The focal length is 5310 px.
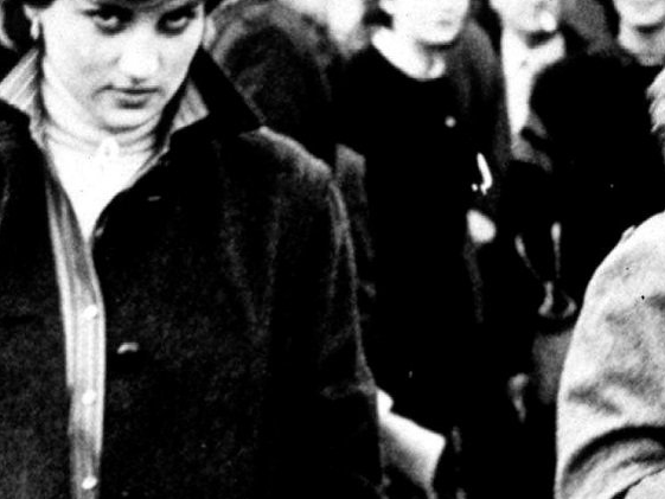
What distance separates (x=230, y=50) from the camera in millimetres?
14076

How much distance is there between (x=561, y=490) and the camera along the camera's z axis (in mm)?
7943

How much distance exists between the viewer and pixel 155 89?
298 inches

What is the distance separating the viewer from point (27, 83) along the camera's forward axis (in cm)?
766

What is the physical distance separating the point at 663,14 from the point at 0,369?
7.92 metres

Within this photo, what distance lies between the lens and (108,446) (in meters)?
7.31

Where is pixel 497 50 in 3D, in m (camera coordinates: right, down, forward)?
(0.63, -0.77, 20.41)

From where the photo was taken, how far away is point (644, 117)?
14408 millimetres

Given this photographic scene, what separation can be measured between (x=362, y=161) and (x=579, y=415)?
22.6 feet

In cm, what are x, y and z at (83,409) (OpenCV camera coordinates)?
(-35, 22, 739)

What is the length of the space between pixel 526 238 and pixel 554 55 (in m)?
5.71

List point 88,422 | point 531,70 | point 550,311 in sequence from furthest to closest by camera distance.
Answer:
point 531,70, point 550,311, point 88,422

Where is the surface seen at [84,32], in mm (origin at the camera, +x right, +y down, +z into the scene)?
(-351, -308, 7533)

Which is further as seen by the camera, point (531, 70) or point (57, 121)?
point (531, 70)

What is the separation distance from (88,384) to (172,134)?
0.43 m

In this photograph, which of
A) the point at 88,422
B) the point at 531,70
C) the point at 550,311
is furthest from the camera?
the point at 531,70

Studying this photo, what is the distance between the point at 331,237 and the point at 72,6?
0.55m

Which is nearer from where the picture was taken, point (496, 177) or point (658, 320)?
point (658, 320)

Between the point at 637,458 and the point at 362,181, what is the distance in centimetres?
691

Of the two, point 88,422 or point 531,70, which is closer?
point 88,422

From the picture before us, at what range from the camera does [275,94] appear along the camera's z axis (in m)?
13.8

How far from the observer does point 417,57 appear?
50.9ft

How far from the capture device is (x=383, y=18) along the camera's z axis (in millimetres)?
15774
